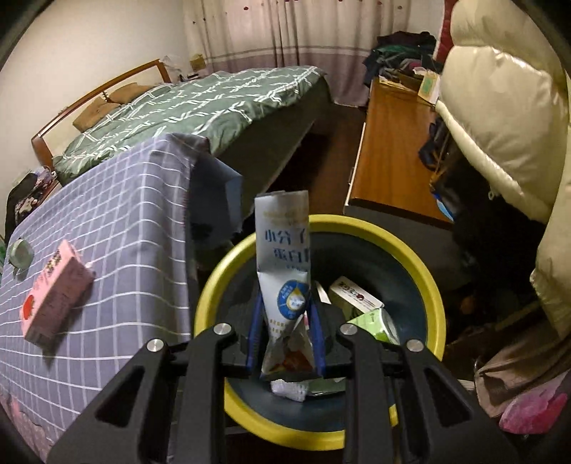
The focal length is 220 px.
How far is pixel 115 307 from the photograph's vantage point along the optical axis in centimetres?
13.9

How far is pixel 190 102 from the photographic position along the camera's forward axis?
3.668 feet

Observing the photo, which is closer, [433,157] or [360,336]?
[360,336]

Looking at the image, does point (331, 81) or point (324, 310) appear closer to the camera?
point (324, 310)

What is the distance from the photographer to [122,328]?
0.13 m

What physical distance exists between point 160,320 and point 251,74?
1.90 meters

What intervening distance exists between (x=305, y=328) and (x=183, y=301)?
0.15 m

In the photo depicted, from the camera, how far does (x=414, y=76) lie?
0.98 m

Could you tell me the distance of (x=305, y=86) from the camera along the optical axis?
119.2cm

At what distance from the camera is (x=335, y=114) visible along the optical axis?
216.5 cm

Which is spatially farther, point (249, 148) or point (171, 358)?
point (249, 148)

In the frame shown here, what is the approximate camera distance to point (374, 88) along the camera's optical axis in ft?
3.43

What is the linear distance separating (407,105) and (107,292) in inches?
50.40

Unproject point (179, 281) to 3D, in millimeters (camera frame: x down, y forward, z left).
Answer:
(49, 208, 108)

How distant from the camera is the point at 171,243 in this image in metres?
0.23

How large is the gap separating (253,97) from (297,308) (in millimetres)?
1086

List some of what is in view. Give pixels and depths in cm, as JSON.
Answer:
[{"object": "yellow-rimmed bin", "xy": [437, 303], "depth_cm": 16.2}]

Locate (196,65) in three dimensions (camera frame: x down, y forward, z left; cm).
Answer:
(-251.0, 235.6, 129.8)
